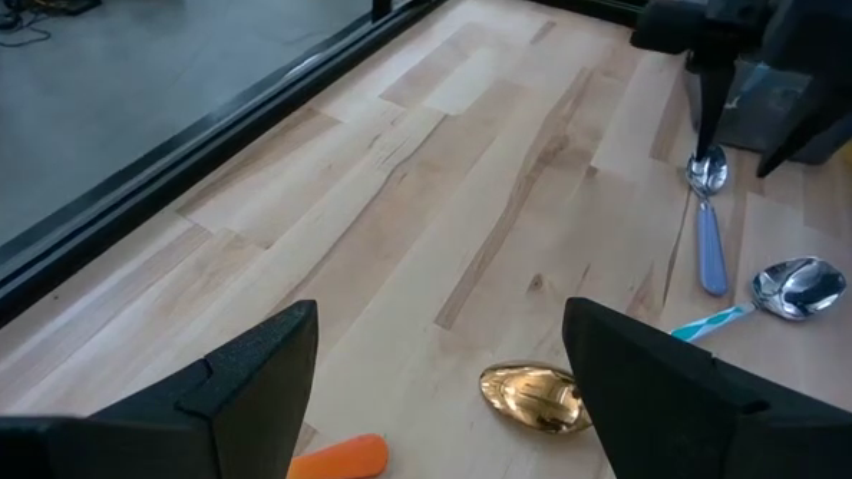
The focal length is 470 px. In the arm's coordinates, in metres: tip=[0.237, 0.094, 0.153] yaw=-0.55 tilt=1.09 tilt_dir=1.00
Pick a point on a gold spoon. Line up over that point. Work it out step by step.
Gold spoon: at (528, 389)
Spot straight below the gripper: below the image
Offset right in the image ≈ 0.070 m
Offset up in the image ≈ 0.057 m
Image right, in the arm's axes = (cos(yaw), sin(yaw)) = (cos(-0.55), sin(-0.55)) = (0.853, -0.523)
Image up, in the arm's axes = (-sin(yaw), cos(yaw)) = (0.523, 0.853)
Move = offset right · image right + offset up · image up = 0.070 · (0.853, -0.523) + 0.057 · (0.523, 0.853) = (0.090, 0.012) m
Target = tip + move = (0.237, 0.094) + (0.090, 0.012) = (0.327, 0.106) m
Length of the move = √(0.090² + 0.012²) = 0.091 m
Already lined up (within 0.02 m)? 0.091 ≥ 0.02, so no
